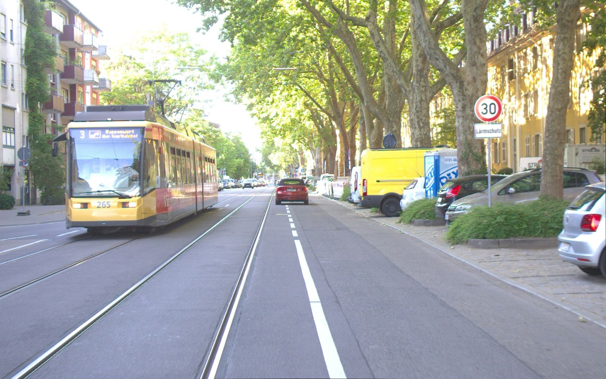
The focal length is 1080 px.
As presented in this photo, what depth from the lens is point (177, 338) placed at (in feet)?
33.4

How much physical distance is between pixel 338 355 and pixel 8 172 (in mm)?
47923

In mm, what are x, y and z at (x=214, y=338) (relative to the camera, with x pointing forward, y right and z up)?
(10104, -804, -1415)

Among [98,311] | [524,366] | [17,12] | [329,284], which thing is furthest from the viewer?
[17,12]

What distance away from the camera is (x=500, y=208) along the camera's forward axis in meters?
22.9

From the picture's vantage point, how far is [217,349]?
9493mm

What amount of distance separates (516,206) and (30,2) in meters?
47.0

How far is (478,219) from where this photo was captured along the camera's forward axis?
23039 mm

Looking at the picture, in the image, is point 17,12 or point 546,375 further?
point 17,12

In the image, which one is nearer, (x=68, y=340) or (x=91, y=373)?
(x=91, y=373)

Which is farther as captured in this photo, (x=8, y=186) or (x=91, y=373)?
(x=8, y=186)

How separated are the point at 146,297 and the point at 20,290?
7.26ft

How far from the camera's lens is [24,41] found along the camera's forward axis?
6467cm

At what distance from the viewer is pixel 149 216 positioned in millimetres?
27243

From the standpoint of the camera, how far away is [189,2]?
43.4m

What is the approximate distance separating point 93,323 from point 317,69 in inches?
2662

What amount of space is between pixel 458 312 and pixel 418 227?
61.3 feet

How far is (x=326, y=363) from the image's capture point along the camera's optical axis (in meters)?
8.63

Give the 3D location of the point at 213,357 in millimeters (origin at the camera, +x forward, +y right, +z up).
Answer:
(9084, -734, -1436)

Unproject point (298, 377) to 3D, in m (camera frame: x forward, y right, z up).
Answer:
(8.00, -0.02, -1.41)

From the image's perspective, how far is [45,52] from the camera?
222ft

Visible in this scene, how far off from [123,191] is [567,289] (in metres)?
15.0

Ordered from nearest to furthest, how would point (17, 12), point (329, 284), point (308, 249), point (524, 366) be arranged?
point (524, 366)
point (329, 284)
point (308, 249)
point (17, 12)
